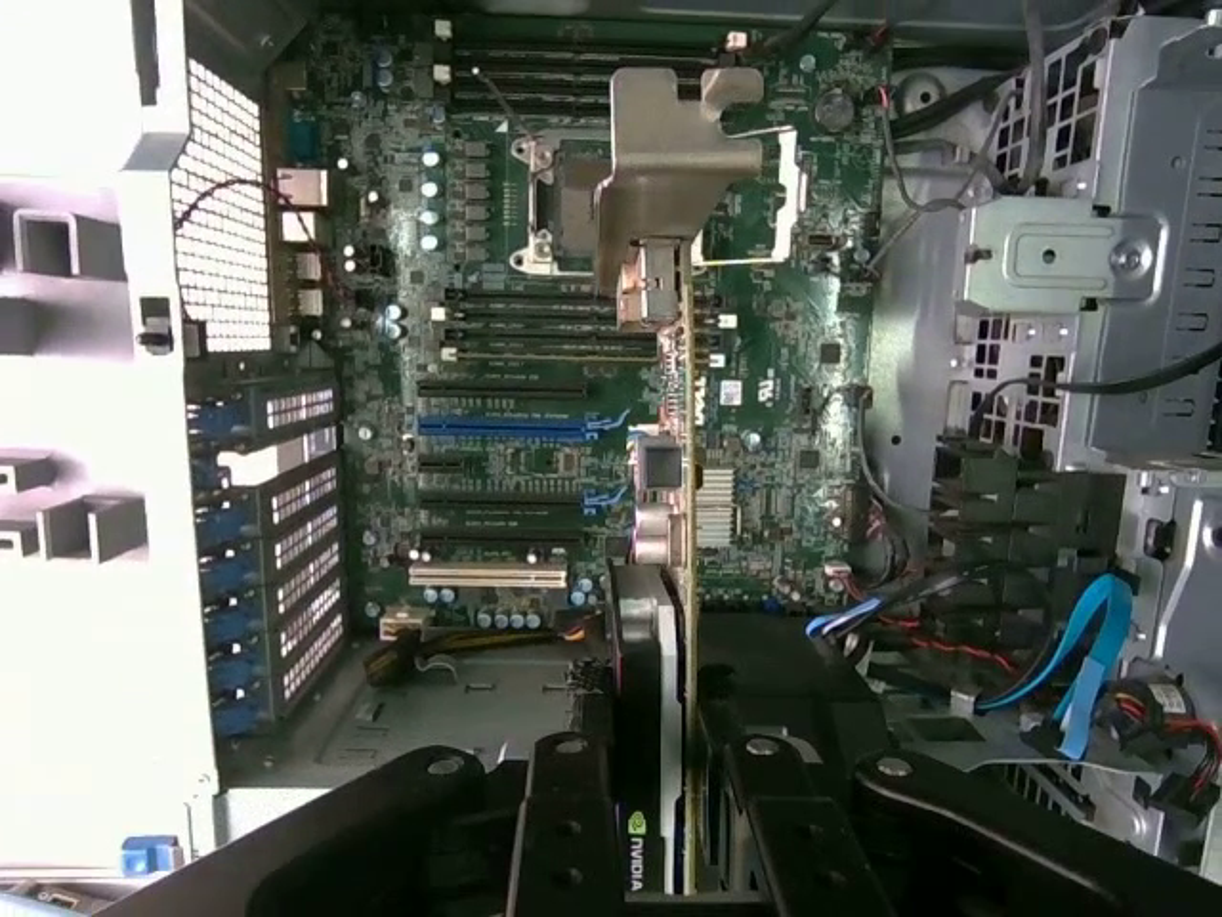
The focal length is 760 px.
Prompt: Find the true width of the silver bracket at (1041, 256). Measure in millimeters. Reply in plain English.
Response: The real-world width of the silver bracket at (1041, 256) is close to 48mm.

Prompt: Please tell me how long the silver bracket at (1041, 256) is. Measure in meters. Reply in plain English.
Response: The actual length of the silver bracket at (1041, 256) is close to 0.088m.

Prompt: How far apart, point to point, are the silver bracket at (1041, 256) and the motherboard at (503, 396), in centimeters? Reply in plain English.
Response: The distance from the silver bracket at (1041, 256) to the motherboard at (503, 396) is 26.1cm.

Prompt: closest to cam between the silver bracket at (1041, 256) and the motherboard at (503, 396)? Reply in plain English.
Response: When the silver bracket at (1041, 256) and the motherboard at (503, 396) are compared by distance to the camera, the closer is the silver bracket.

